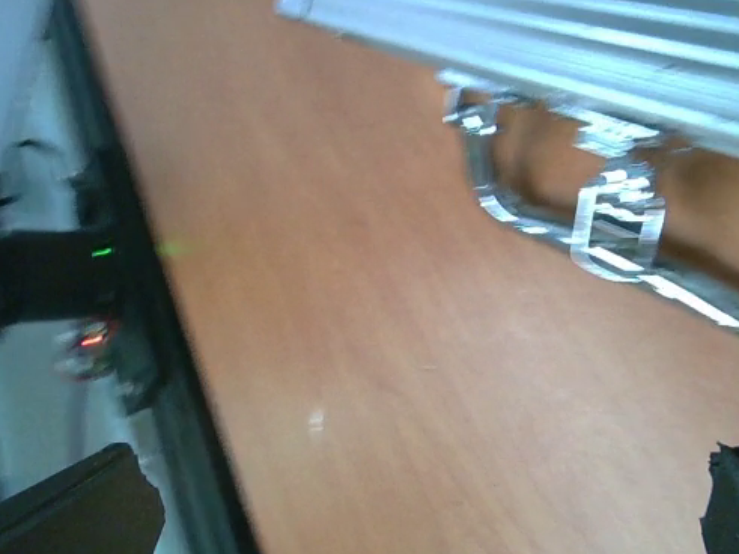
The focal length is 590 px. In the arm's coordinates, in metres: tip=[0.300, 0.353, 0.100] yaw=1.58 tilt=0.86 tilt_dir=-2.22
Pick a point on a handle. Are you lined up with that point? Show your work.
Handle: pixel (620, 211)
Where the gripper would land if lowered vertically: (652, 399)
Gap right in the picture ≈ 0.000 m
Gap up in the picture ≈ 0.049 m
Picture right, in the arm's axes = (cos(yaw), sin(yaw)) = (cos(1.58), sin(1.58)) = (-0.009, 1.000)
Picture up, in the arm's axes = (-sin(yaw), cos(yaw)) = (-1.000, -0.009)
Move = gap right × picture right + gap up × picture up = 0.000 × (-0.009, 1.000) + 0.049 × (-1.000, -0.009) = (-0.049, 0.000) m
Target = tip + move = (0.300, 0.353) + (-0.049, 0.000) = (0.251, 0.353) m
Distance to move = √((-0.049)² + 0.000²) = 0.049 m
Lined up (within 0.02 m)? 0.049 ≥ 0.02, so no
